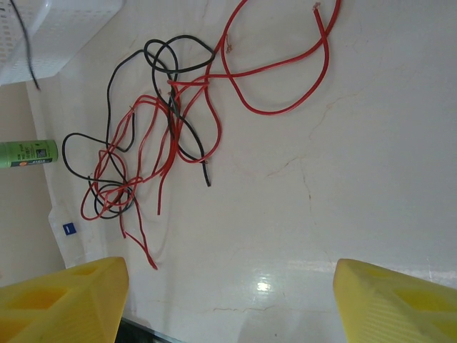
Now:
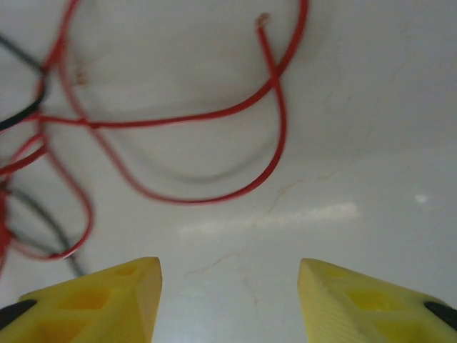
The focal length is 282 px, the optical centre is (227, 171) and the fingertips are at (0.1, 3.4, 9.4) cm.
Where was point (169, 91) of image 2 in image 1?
[270, 53]
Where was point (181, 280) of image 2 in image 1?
[263, 180]
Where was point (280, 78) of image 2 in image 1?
[327, 36]
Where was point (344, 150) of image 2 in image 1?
[366, 74]
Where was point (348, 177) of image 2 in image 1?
[370, 92]
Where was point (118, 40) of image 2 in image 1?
[249, 30]
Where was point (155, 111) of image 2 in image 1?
[262, 65]
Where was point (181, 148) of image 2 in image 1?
[273, 84]
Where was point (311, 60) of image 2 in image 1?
[344, 23]
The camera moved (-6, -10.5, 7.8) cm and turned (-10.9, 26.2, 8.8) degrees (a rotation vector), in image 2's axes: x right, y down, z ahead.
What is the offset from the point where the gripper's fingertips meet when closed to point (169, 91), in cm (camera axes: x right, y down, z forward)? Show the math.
Match in image 1: (270, 53)
Lens distortion: small
With the camera's turn undone = (270, 53) rotated by (10.9, -26.2, -8.8) degrees = (108, -21)
Shift in y = -21 - 91 = -112 px
Pixels from centre = -21 - 171 = -192 px
Depth = (focal length * move down - pixels from centre * move ahead) / shift = (282 * (-10.5) - (-192) * 7.8) / (-112) = (-2961 - (-1497.6)) / (-112) = -1463.4 / (-112) = 13.1 cm
Right of the camera = (x - centre x) * depth / focal length = (169 - 227) * 13.1 / 282 = -2.7 cm
Down from the camera = (y - centre y) * depth / focal length = (91 - 171) * 13.1 / 282 = -3.7 cm
Offset = (right, down, depth) - fingertips = (-2.7, -3.7, 13.1) - (0.1, 3.4, 9.4) = (-2.8, -7.1, 3.7) cm
Is that point where the fingertips would close? no
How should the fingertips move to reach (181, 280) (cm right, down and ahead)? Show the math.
Match in image 1: (263, 180)
Lens distortion: small
With the camera's turn undone = (263, 180) rotated by (10.9, -26.2, -8.8) degrees = (127, 129)
Shift in y = 129 - 280 = -151 px
Pixels from centre = 129 - 171 = -42 px
Depth = (focal length * move down - pixels from centre * move ahead) / shift = (282 * (-10.5) - (-42) * 7.8) / (-151) = (-2961 - (-327.6)) / (-151) = -2633.4 / (-151) = 17.4 cm
Right of the camera = (x - centre x) * depth / focal length = (181 - 227) * 17.4 / 282 = -2.8 cm
Down from the camera = (y - centre y) * depth / focal length = (280 - 171) * 17.4 / 282 = 6.7 cm
Offset = (right, down, depth) - fingertips = (-2.8, 6.7, 17.4) - (0.1, 3.4, 9.4) = (-2.9, 3.3, 8.0) cm
Is that point where the fingertips would close? no
